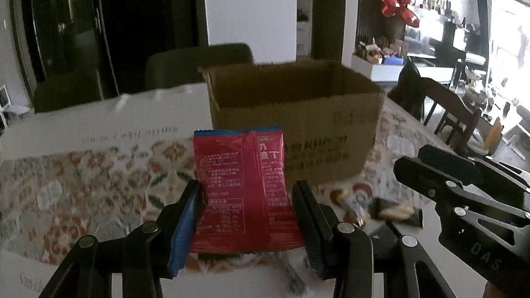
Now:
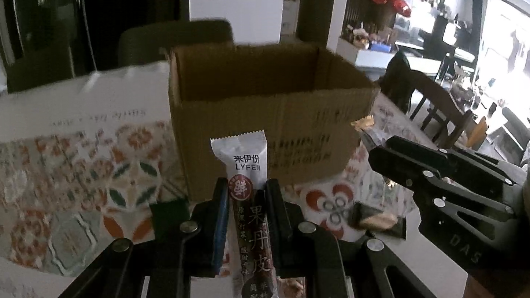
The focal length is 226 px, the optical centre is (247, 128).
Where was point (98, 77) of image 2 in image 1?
[127, 99]
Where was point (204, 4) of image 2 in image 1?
[221, 31]
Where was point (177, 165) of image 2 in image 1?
hidden
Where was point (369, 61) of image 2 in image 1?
[383, 75]
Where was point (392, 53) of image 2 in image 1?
[404, 64]
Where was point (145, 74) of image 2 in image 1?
[173, 95]
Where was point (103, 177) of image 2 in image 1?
[142, 185]
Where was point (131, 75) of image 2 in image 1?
[159, 97]
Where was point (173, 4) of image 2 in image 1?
[192, 30]
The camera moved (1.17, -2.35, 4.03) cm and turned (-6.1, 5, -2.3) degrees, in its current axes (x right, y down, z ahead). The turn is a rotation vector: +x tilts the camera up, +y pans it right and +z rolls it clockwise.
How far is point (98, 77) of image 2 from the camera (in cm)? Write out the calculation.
In image 1: (127, 99)
Lens distortion: too large to triangulate
Depth by eye: about 54.9 cm
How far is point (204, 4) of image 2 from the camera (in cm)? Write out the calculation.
In image 1: (221, 31)
Lens distortion: too large to triangulate
Depth by eye: about 117.7 cm
